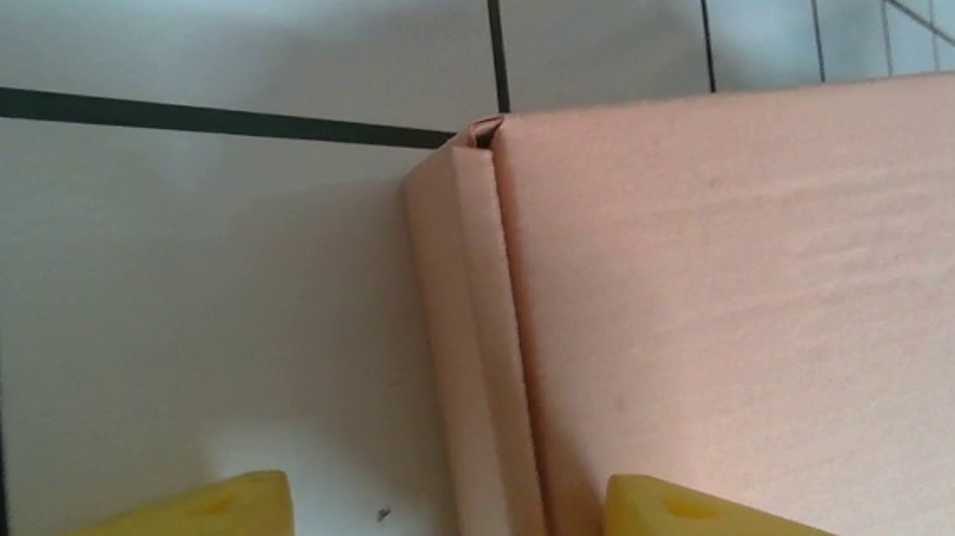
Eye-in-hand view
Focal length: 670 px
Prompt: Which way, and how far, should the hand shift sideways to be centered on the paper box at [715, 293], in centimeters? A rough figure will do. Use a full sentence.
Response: Compared with the fingertips, the paper box at [715, 293] sits off to the side by 5 cm to the right.

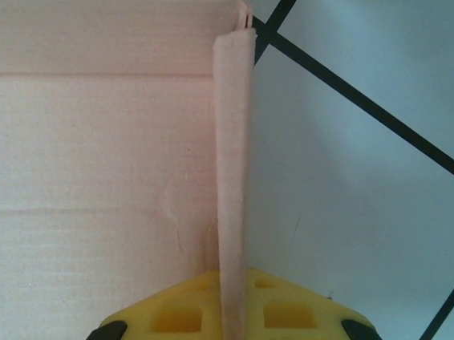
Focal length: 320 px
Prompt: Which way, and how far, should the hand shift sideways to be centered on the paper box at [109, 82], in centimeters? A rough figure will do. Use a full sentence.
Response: Compared with the fingertips, the paper box at [109, 82] sits off to the side by 3 cm to the left.

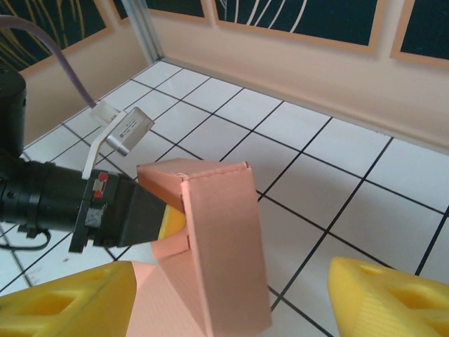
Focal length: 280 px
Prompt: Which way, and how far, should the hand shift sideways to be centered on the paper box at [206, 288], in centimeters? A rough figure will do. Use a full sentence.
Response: Compared with the fingertips, the paper box at [206, 288] sits off to the side by 1 cm to the left.

